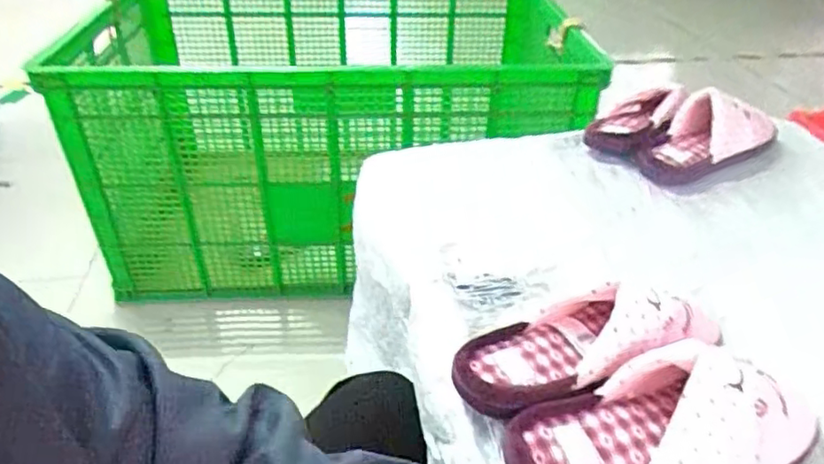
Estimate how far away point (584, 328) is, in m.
0.447
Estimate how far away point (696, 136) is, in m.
0.752
